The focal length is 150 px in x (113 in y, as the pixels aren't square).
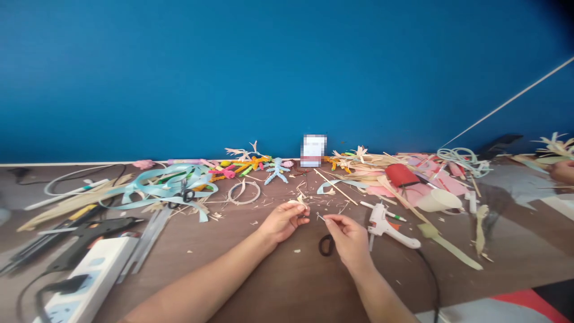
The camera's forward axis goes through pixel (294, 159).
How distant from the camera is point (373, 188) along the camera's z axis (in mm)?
468

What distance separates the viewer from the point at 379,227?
352mm

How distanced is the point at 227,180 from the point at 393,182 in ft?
1.739

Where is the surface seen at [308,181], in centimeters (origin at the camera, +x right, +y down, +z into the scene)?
(4.6, 9.6, 47.2)

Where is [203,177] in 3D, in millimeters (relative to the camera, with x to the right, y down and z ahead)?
(-257, 67, 414)

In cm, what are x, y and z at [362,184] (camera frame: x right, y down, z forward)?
(22.3, 10.9, 47.3)

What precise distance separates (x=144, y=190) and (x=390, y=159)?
75.3 cm

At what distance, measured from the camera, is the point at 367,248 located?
25.2 cm

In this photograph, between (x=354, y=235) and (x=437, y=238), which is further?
(x=437, y=238)

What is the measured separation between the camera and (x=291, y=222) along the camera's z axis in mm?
329

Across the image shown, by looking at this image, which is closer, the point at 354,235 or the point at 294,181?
the point at 354,235

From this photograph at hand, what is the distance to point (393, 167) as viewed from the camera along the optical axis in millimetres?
475

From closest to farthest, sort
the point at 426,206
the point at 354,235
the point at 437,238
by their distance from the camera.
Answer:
1. the point at 354,235
2. the point at 437,238
3. the point at 426,206

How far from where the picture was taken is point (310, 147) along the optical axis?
508mm

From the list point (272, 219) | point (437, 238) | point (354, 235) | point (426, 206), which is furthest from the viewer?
point (426, 206)

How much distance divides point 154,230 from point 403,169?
0.684 metres

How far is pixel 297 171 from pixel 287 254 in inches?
11.46

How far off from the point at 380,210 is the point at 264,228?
0.985 ft

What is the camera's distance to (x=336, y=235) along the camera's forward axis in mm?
265

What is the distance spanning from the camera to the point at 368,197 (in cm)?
44.3

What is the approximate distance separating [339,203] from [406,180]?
0.229 metres

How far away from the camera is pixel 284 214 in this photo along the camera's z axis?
30.1cm
